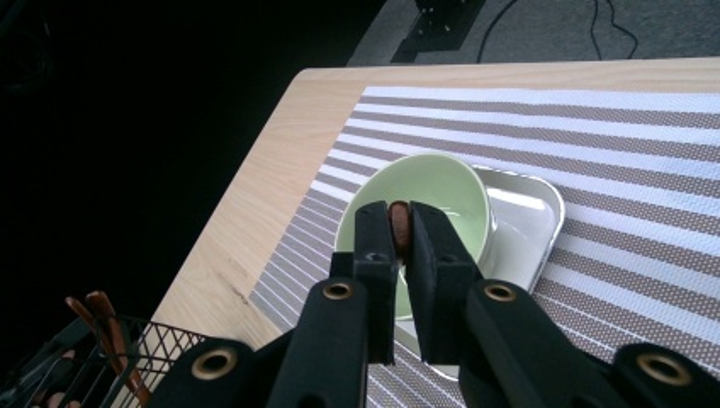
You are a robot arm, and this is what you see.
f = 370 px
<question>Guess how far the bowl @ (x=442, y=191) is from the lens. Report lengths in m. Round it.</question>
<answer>0.29 m</answer>
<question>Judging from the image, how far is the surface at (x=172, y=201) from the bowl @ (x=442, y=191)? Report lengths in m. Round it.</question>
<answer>1.00 m</answer>
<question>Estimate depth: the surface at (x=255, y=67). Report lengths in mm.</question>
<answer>1203 mm</answer>
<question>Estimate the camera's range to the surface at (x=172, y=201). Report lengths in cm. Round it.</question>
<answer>108 cm</answer>
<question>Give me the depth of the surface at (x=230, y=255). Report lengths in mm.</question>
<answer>508 mm</answer>
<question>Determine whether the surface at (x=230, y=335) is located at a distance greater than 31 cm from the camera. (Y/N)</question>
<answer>Y</answer>
